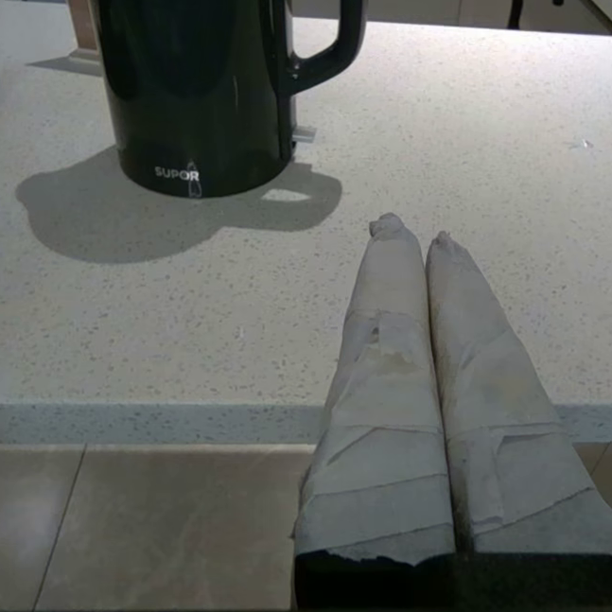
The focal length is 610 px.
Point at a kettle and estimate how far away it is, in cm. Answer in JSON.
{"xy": [205, 76], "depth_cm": 39.3}
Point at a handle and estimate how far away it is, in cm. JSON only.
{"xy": [315, 69], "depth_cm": 43.2}
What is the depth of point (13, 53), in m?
0.580
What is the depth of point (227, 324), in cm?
34.6
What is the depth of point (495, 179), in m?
0.483
